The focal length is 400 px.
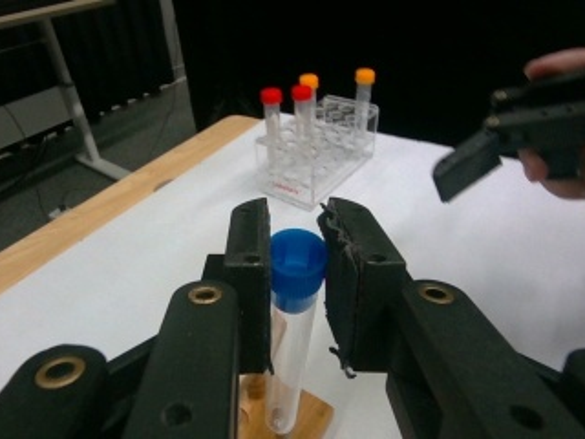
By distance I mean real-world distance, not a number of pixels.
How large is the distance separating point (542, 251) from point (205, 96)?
135.7cm

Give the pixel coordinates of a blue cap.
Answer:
(297,269)

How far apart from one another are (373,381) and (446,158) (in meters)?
0.17

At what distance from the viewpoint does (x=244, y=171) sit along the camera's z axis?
545mm

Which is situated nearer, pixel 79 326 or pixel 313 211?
pixel 79 326

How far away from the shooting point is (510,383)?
0.05 m

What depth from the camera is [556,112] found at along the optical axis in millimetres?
214

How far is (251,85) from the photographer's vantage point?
132.3 cm

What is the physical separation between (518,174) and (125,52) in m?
2.34

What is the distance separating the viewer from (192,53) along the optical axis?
1441 millimetres

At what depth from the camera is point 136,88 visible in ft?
7.89

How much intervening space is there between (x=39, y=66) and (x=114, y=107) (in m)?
0.52

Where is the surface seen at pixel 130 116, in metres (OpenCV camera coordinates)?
(-0.976, -0.623, 2.318)

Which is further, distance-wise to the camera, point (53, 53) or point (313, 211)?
point (53, 53)

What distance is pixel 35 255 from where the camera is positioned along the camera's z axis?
44.2 cm

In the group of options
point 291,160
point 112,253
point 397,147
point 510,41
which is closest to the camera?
point 112,253

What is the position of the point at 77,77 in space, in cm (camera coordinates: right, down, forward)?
(-117.0, -77.3, 206.4)

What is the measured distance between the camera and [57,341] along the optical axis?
0.33m
